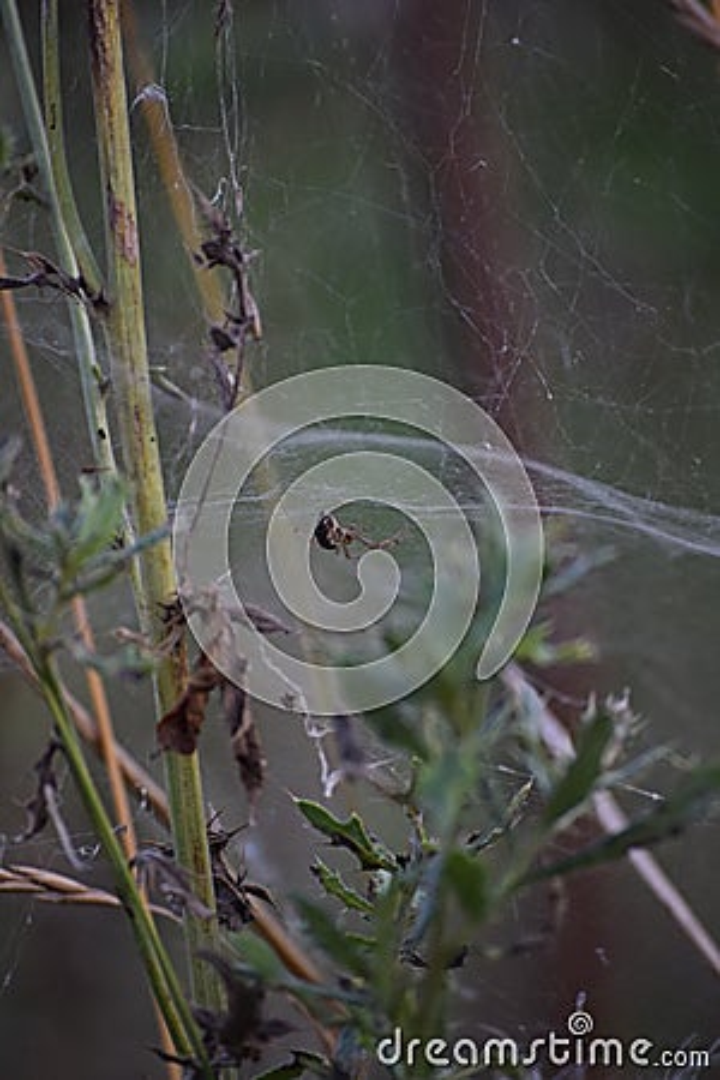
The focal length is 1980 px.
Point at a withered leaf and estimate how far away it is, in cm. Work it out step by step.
Position in the image: (188, 709)
Endpoints: (171, 750), (210, 661)
Size in the image = √((210 − 171)² + (750 − 661)²) = 97 px
Physical size ≈ 1.6 cm
Distance = focal length × physical size / size in the image = 1980 × 1.6 / 97 = 32.7 cm
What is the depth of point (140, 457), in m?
0.349
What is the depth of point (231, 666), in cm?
31.5
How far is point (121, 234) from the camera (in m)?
0.353
